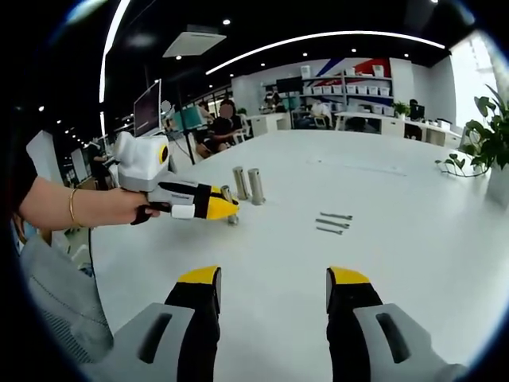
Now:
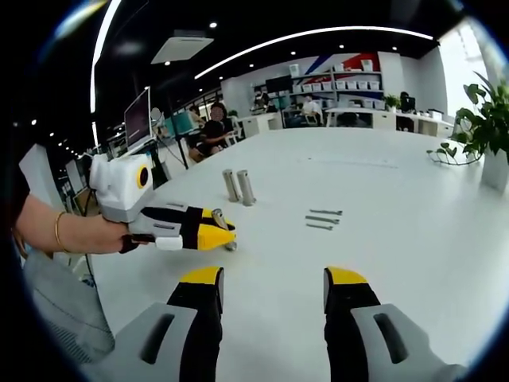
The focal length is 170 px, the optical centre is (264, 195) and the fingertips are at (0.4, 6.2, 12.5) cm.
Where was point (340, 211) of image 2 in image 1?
[350, 216]
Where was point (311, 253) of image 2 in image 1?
[317, 255]
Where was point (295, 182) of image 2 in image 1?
[305, 184]
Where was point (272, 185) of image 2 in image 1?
[282, 185]
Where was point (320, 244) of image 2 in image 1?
[328, 247]
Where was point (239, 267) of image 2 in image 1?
[241, 262]
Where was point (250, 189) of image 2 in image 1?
[260, 188]
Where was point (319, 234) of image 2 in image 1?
[328, 237]
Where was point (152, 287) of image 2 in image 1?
[155, 273]
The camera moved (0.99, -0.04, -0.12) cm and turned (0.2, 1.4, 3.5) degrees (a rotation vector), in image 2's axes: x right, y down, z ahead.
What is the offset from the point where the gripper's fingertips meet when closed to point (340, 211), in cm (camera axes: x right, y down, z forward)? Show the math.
Same point in image 1: (350, 216)
Lens distortion: small
Without the rotation = (350, 216) rotated by (-0.2, -1.4, -3.5) degrees = (346, 211)
Parallax in x = 346 - 340 = 6 px, too small to triangulate
Estimated depth ≈ 25.0 cm
Right of the camera ≈ 12.0 cm
Down from the camera ≈ 2.5 cm
From the fingertips = (right, down, depth) - fingertips = (12.0, 2.5, 25.0) - (0.4, 6.2, 12.5) = (11.6, -3.7, 12.5) cm
Would the fingertips close on that exact spot? no
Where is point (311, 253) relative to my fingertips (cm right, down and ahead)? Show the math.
Same point in image 1: (317, 255)
Lens distortion: small
Without the rotation = (317, 255) rotated by (-0.2, -1.4, -3.5) degrees = (316, 252)
Parallax in x = 316 - 311 = 5 px, too small to triangulate
Estimated depth ≈ 19.4 cm
Right of the camera ≈ 5.7 cm
Down from the camera ≈ 7.1 cm
From the fingertips = (right, down, depth) - fingertips = (5.7, 7.1, 19.4) - (0.4, 6.2, 12.5) = (5.3, 0.9, 6.9) cm
Would the fingertips close on that exact spot? no
